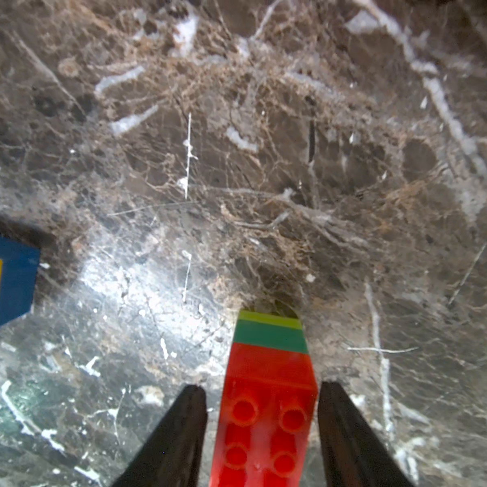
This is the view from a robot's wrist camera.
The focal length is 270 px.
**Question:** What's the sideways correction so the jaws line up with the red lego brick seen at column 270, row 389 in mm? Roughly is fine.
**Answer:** right 2 mm

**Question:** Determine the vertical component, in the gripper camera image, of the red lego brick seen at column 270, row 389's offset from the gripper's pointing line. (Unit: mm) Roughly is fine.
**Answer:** up 6 mm

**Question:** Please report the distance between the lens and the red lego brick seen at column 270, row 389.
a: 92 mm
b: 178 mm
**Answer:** a

